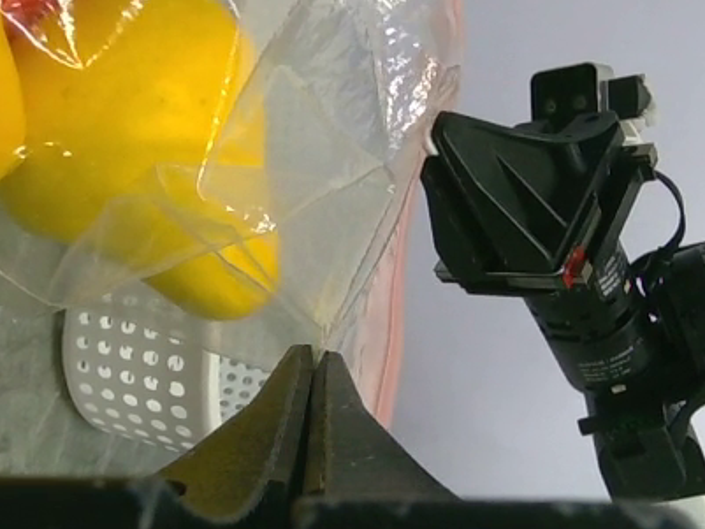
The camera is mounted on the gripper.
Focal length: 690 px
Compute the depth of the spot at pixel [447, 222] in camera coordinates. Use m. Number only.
0.30
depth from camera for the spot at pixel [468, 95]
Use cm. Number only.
80
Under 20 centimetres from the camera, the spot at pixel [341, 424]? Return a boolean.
True
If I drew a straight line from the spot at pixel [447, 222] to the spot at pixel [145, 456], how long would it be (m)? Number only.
0.26
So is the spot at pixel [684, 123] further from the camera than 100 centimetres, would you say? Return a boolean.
False
